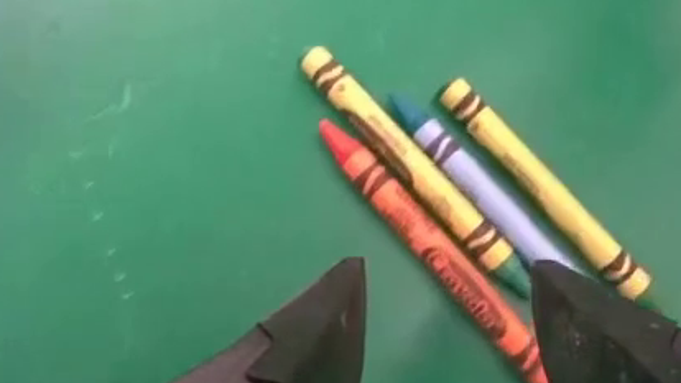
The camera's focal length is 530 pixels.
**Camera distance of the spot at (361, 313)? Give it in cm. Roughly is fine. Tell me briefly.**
9 centimeters, roughly.

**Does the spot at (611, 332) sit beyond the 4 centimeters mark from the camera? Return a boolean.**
True

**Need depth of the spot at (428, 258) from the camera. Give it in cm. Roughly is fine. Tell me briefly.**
Depth: 14 centimeters.

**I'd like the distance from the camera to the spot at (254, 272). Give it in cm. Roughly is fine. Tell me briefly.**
14 centimeters, roughly.

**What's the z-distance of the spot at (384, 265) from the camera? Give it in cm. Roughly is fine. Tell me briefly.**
Close to 14 centimeters.

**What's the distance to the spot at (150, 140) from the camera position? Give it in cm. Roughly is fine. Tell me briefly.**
That's 15 centimeters.

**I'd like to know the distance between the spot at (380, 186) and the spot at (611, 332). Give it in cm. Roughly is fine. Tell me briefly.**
It's about 8 centimeters.

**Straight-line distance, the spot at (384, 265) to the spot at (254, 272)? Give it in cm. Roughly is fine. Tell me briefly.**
I get 3 centimeters.

